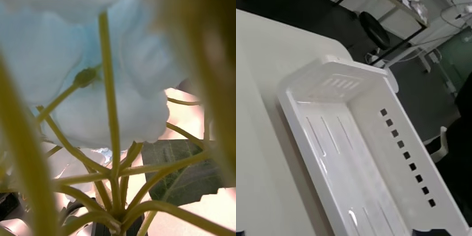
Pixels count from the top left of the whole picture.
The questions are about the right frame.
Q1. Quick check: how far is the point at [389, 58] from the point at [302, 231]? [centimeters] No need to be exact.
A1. Roughly 339 cm in a straight line.

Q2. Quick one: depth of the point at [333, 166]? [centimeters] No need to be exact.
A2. Looks like 64 cm.

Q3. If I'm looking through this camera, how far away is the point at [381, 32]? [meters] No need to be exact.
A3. It's roughly 2.51 m from the lens.

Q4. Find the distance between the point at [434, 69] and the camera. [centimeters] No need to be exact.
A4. Close to 499 cm.

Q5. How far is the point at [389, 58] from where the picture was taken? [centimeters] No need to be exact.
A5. Somewhere near 377 cm.

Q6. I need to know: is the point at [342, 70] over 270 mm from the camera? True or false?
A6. True

